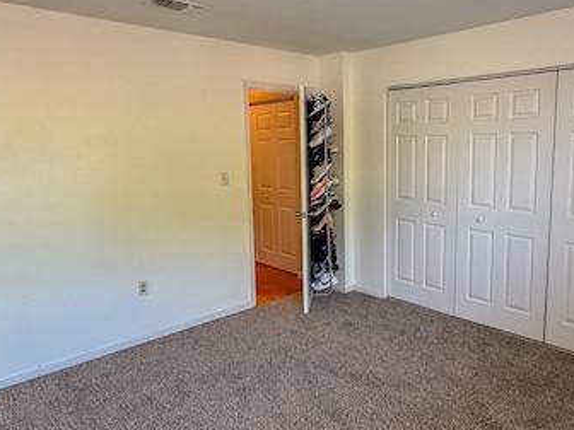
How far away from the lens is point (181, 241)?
360cm

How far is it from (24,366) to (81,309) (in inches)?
16.8

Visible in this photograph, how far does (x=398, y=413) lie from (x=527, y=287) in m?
1.42

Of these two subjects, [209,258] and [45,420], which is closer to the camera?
[45,420]

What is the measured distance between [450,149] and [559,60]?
98cm

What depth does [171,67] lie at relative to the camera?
3375mm

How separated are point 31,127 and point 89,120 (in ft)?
1.06

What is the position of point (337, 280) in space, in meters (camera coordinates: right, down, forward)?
(0.51, 0.62, 4.36)

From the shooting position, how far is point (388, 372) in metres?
2.82

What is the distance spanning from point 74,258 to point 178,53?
1581mm

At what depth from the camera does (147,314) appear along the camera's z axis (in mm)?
3517

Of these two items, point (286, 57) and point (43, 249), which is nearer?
point (43, 249)

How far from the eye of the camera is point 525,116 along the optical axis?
116 inches

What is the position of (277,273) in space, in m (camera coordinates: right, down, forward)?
(-0.07, 0.65, 5.26)

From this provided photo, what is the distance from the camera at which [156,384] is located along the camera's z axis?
2883 mm

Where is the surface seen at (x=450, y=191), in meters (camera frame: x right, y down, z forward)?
(1.30, -0.19, 3.48)

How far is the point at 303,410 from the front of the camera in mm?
2500

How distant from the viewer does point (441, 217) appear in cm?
358

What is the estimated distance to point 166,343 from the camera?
3.45m

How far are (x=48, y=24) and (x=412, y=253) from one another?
308cm

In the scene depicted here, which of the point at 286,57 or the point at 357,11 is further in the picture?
the point at 286,57
